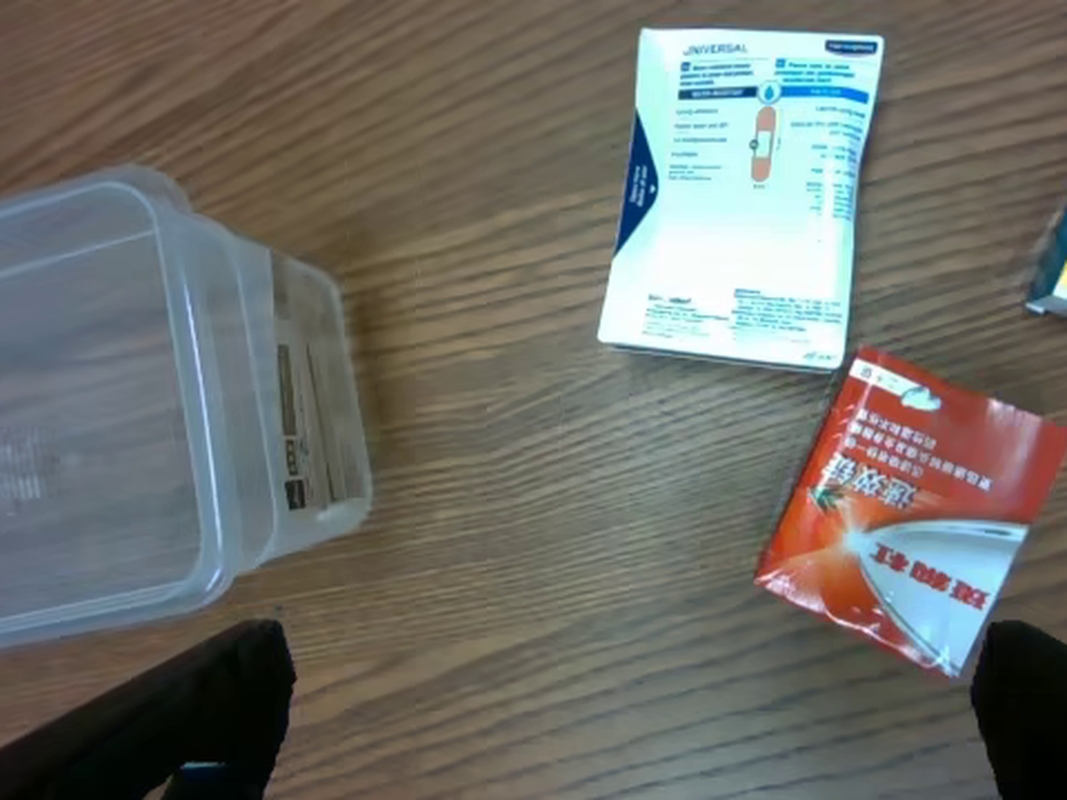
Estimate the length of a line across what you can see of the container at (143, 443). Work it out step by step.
Real size ≈ 13.3 cm
Opposite edges: (76, 181), (154, 618)
Size in pixels = sqrt((154 - 76)^2 + (618 - 181)^2) = 444 px
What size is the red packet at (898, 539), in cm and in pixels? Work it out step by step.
Real size ≈ 8.4 cm
Opposite edges: (856, 630), (967, 392)
Size in pixels = sqrt((967 - 856)^2 + (630 - 392)^2) = 263 px
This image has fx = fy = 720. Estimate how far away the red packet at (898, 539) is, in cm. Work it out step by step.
Distance from the camera = focal length * real size / size in pixels = 720 * 8.4 / 263 = 23.0 cm
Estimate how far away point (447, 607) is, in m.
0.295
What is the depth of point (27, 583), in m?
0.339
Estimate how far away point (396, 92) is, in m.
0.306
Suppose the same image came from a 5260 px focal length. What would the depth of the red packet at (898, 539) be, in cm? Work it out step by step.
Distance from the camera = focal length * real size / size in pixels = 5260 * 8.4 / 263 = 168.0 cm
